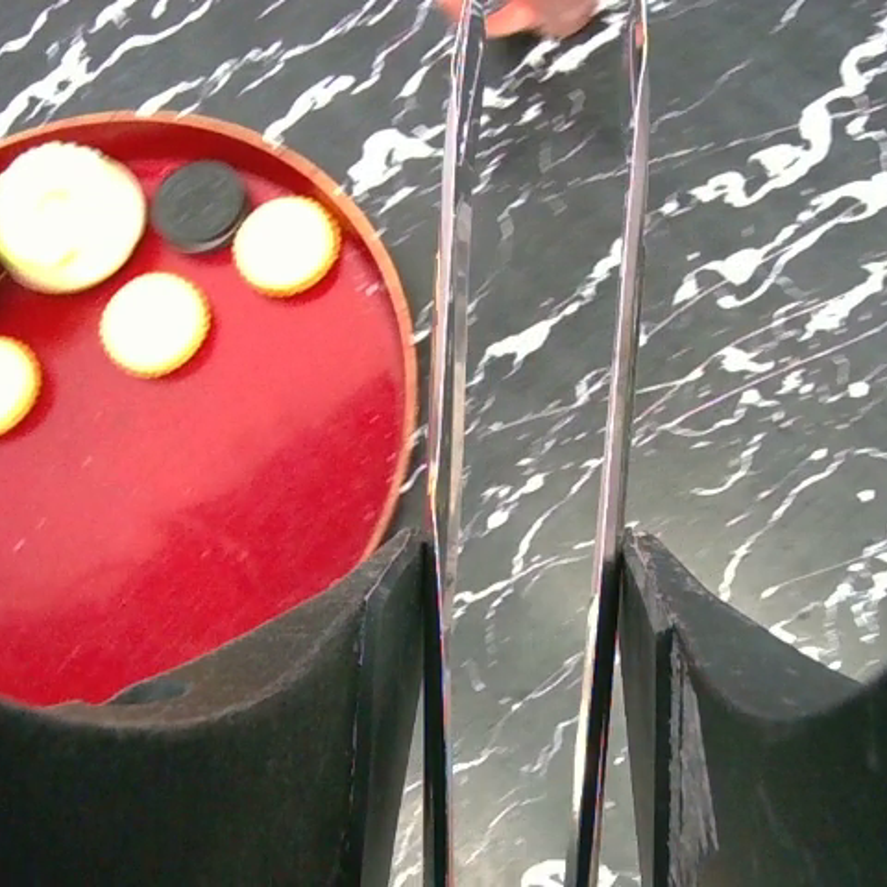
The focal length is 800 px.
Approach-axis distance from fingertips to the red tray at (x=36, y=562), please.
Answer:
11.3 cm
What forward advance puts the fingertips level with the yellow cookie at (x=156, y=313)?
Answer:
20.9 cm
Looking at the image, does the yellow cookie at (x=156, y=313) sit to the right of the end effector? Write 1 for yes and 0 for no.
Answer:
0
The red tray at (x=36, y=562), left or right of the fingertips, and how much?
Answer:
Left: 22.9 cm
